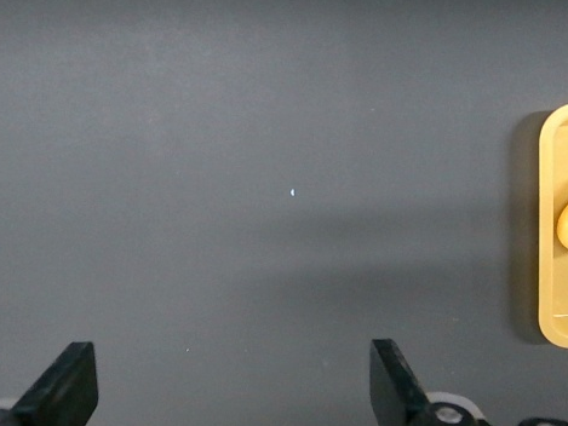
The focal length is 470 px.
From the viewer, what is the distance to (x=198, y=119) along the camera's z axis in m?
0.498

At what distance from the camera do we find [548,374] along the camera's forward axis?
565mm

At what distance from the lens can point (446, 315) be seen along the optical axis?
0.548 metres

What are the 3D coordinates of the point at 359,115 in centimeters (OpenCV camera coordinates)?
(8.0, -10.5, 50.3)

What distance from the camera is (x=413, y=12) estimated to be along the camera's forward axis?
1.593ft

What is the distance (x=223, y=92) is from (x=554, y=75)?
1.155 feet

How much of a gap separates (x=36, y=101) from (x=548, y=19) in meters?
0.549

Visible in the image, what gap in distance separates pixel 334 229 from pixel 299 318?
11.1 cm

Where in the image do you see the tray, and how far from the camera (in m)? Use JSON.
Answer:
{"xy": [563, 309], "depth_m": 0.547}

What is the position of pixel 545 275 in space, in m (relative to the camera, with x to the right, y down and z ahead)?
(0.282, 0.067, 0.520)

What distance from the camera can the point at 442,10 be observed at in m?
0.486

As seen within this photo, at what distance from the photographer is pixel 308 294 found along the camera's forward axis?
0.538 m

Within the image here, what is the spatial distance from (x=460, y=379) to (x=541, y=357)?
9.7 centimetres

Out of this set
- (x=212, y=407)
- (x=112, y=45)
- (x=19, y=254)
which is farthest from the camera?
(x=212, y=407)

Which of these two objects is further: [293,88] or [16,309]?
[16,309]

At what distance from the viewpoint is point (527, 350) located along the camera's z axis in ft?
1.832

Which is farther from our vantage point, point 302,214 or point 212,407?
point 212,407

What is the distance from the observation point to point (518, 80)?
502 mm
